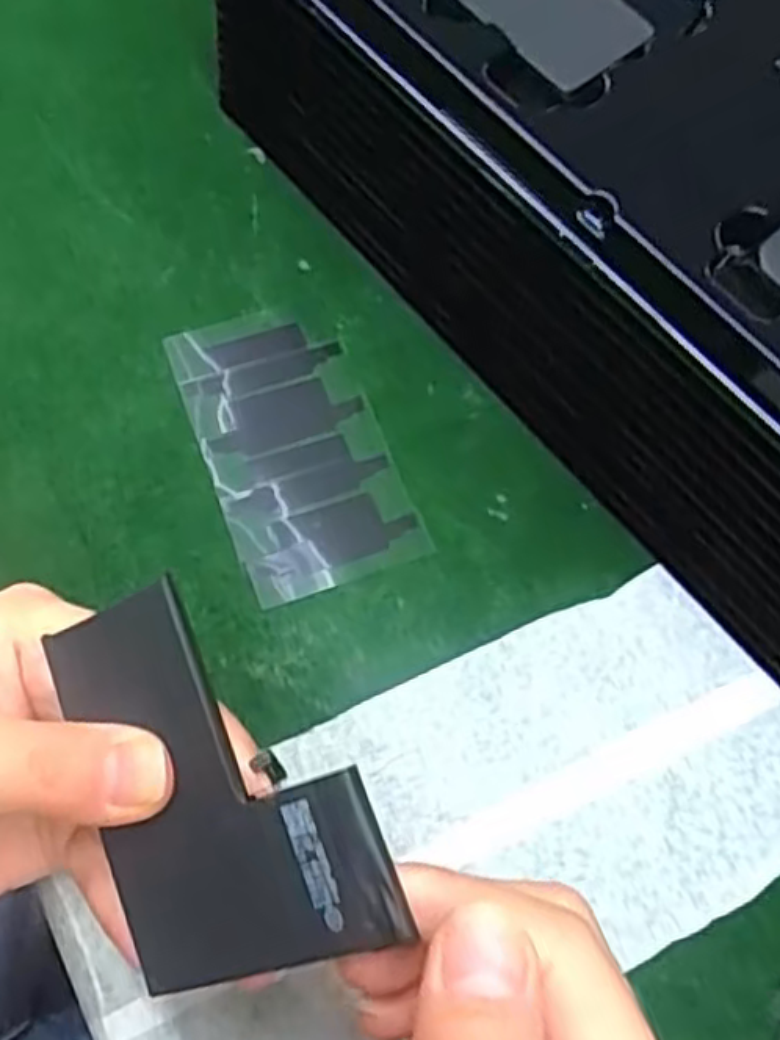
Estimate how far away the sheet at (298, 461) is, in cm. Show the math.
Opposite edges: (245, 317), (343, 584)
Real span ~ 8.9 cm
Span in the image = sqrt((343 - 245)**2 + (584 - 317)**2) = 284 px
Focal length ~ 960 px
Depth = focal length * real span / span in the image = 960 * 8.9 / 284 = 30.1 cm
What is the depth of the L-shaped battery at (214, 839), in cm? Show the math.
Opposite edges: (160, 578), (283, 970)
Real span ~ 8.0 cm
Span in the image = sqrt((283 - 160)**2 + (970 - 578)**2) = 411 px
Depth = focal length * real span / span in the image = 960 * 8.0 / 411 = 18.7 cm
